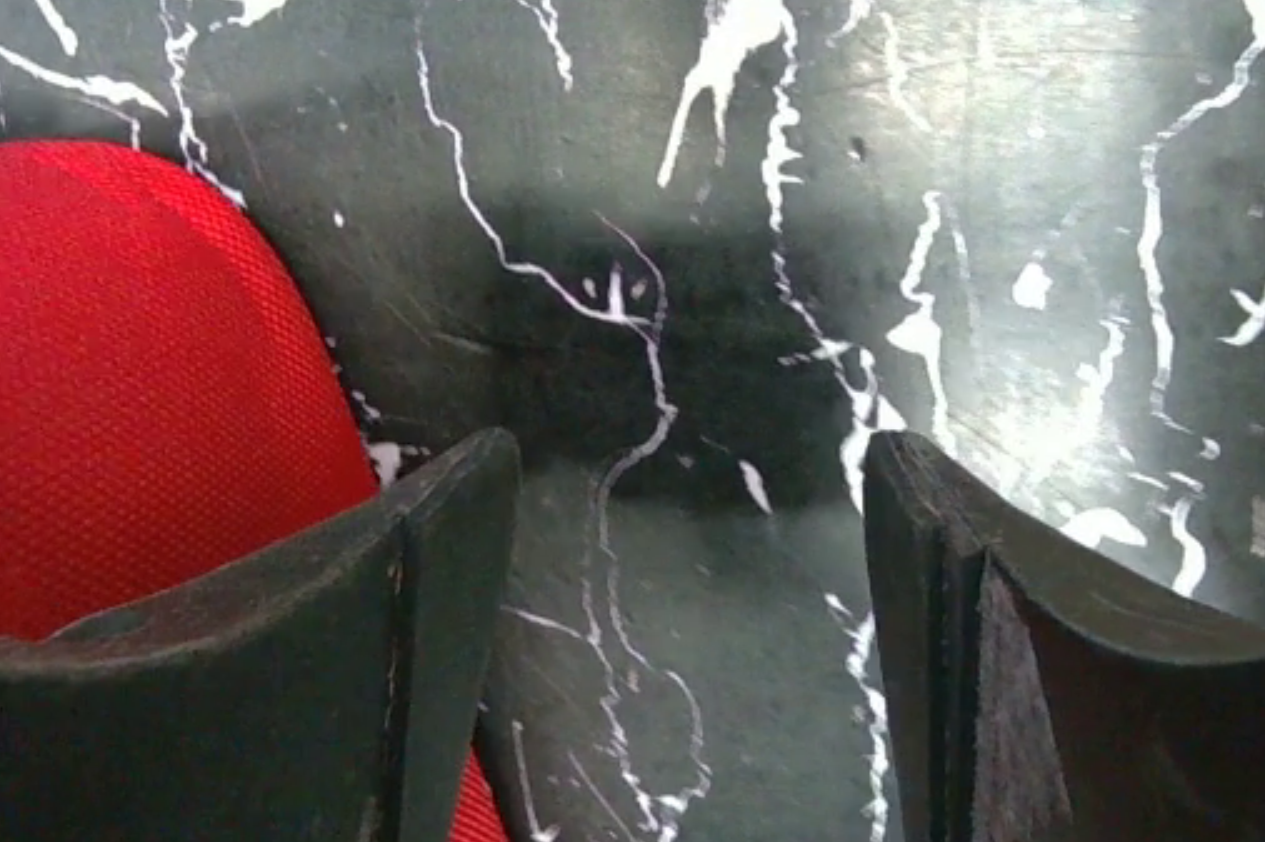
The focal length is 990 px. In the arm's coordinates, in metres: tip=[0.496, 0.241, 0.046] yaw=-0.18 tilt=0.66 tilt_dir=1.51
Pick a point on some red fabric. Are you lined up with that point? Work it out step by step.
Red fabric: pixel (148, 425)
Going straight down, the gripper lands at: (704, 400)
Gap right in the image ~ -0.070 m
Gap up in the image ~ 0.008 m (as if seen from straight overhead; perspective puts the point's pixel below the landing spot)
Image right, in the arm's axes = (cos(yaw), sin(yaw)) = (cos(-0.18), sin(-0.18)) = (0.984, -0.179)
Image up, in the arm's axes = (-sin(yaw), cos(yaw)) = (0.179, 0.984)
Move = gap right * image right + gap up * image up = -0.070 * (0.984, -0.179) + 0.008 * (0.179, 0.984) = (-0.067, 0.020) m
Goal = tip + move = (0.496, 0.241) + (-0.067, 0.020) = (0.429, 0.261) m
Distance to move = sqrt((-0.067)**2 + 0.020**2) = 0.070 m
Lined up (within 0.02 m)? 0.070 >= 0.02, so no
